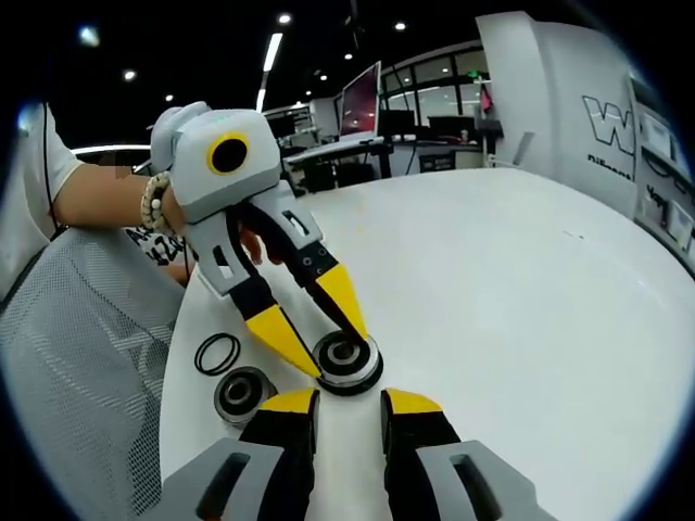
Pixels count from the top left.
Operator: From the camera's point of view, which is nearer: the spot at (205,244) or the spot at (451,141)?
Robot: the spot at (205,244)
Operator: what is distance of the spot at (471,112) to the camera
Measure in cm.
Robot: 228.8 centimeters
Operator: Camera-to-spot at (479,111) range (cm)?
Robot: 162.8 centimeters
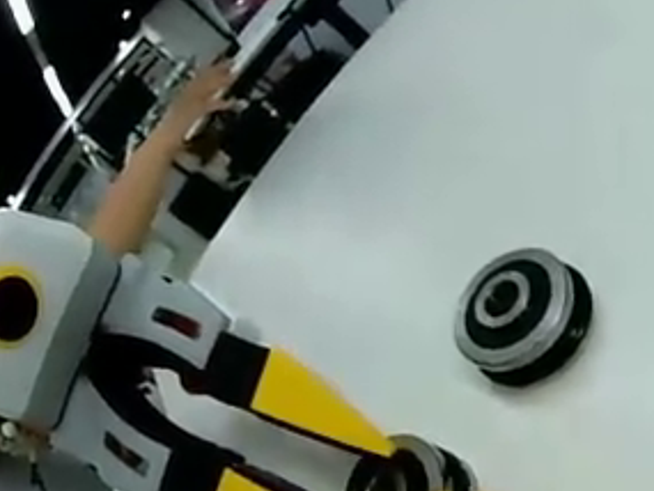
Operator: From the camera's point of view, which is nearer: the spot at (636,225) or the spot at (79,322)?
Robot: the spot at (636,225)
Operator: what is distance of the spot at (113,287) to the camera
Measure in cm.
Robot: 18.3 centimeters
Operator: Camera-to-spot at (533,69) range (cm)?
Robot: 24.6 centimeters
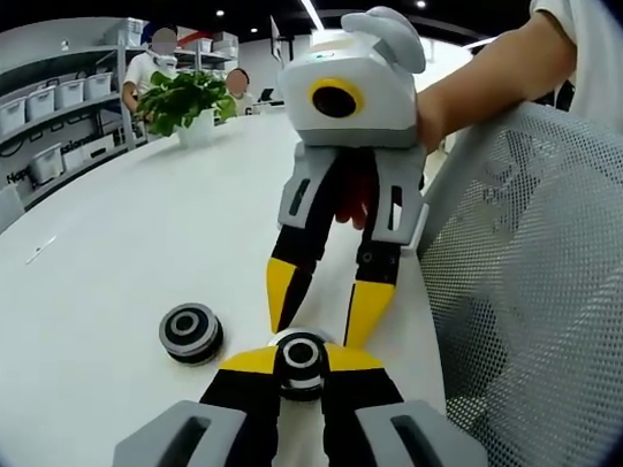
Operator: From the camera's point of view, which is nearer: the spot at (105,213) or the spot at (401,40)?
Robot: the spot at (401,40)
Operator: what is distance of the spot at (152,314) to the camera
Measure in cm.
Robot: 15.8 centimeters
Operator: Camera-to-spot at (441,314) range (cm)?
Robot: 17.9 centimeters
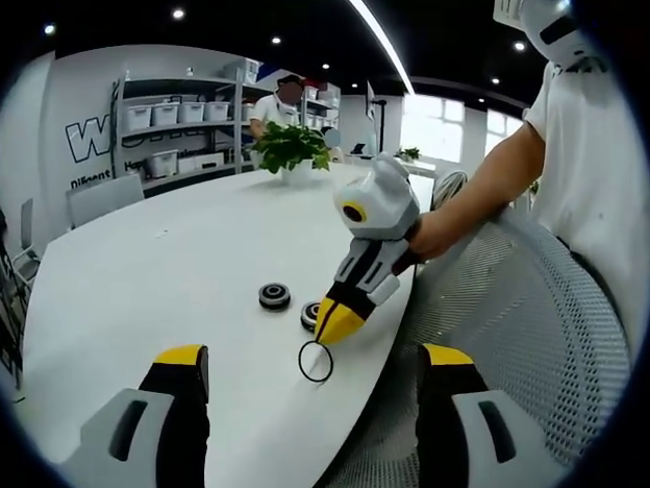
Operator: From the camera's point of view, which is nearer: the spot at (219,309) or the spot at (464,142)?
Robot: the spot at (219,309)
Operator: what is distance of the spot at (356,103) to the camera
Measure in cm.
Robot: 516.4 centimeters
Operator: Camera-to-spot at (229,275) range (cm)?
Robot: 33.8 centimeters
